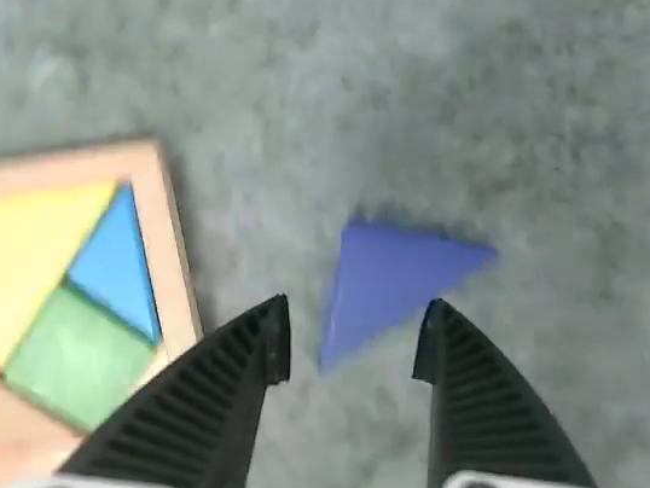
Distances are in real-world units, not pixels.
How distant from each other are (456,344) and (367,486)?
4.18 inches

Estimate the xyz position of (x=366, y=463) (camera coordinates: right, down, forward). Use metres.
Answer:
(0.014, 0.075, 0.192)

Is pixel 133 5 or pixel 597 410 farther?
pixel 597 410

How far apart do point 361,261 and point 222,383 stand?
0.082 meters

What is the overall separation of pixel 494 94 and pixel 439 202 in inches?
1.41

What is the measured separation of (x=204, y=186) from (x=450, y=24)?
3.48 inches

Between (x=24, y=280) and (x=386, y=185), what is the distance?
0.377ft

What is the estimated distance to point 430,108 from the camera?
0.165 meters

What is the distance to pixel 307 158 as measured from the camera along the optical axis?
0.554 ft

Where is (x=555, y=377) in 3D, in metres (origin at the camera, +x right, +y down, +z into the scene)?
(0.076, 0.044, 0.184)

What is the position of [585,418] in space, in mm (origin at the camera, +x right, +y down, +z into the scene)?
(87, 58, 187)

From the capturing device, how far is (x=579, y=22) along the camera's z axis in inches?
6.28

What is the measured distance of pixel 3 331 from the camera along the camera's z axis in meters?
0.171

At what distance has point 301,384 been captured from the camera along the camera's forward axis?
0.186m

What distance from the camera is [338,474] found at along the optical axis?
193 millimetres

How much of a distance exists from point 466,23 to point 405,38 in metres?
0.018

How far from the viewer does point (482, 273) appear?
17.7 cm

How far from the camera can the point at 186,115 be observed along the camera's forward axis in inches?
6.55

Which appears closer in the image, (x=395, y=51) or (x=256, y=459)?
(x=395, y=51)

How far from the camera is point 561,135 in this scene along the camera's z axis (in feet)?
0.547
